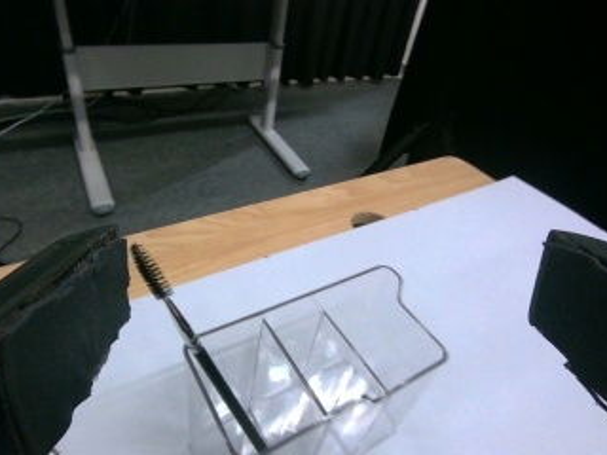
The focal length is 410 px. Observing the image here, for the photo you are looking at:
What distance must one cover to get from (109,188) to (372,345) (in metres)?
1.30

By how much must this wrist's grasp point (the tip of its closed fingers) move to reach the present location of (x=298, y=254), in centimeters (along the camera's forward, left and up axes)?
(27.6, 1.1, -1.8)

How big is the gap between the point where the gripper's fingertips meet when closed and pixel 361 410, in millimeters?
106

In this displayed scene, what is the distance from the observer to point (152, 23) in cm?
165.9

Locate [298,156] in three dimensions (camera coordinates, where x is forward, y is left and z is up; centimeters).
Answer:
(174.3, 2.1, 30.0)

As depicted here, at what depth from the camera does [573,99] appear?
3.630 feet

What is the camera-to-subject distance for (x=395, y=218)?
1.507 ft

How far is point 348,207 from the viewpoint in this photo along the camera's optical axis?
19.55 inches

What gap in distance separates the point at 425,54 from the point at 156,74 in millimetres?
946

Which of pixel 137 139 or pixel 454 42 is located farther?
pixel 137 139

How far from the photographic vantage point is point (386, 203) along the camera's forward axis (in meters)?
0.51

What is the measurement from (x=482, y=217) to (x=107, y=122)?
169.0cm

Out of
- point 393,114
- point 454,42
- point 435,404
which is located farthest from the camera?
point 393,114

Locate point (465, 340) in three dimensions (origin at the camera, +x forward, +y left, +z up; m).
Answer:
(0.343, -0.134, -0.093)

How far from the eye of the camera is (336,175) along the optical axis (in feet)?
5.50

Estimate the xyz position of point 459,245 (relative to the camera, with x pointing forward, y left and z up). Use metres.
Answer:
(0.440, -0.165, -0.019)

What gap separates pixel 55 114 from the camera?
1739 millimetres

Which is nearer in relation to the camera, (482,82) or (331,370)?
(331,370)

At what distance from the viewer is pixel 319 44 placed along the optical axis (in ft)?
7.22

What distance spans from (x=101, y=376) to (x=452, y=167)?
0.53m

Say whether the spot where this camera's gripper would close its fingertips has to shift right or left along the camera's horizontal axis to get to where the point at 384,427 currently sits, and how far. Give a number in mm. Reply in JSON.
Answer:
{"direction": "right", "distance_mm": 42}

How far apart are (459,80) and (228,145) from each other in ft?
3.03

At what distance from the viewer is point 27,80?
171.6 centimetres

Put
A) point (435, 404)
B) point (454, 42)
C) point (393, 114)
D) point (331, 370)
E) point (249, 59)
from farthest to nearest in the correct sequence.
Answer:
point (249, 59) > point (393, 114) > point (454, 42) > point (435, 404) > point (331, 370)

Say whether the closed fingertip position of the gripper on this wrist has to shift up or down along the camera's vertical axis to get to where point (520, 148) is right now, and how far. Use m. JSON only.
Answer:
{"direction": "up", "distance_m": 0.248}

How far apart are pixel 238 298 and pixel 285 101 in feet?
6.38
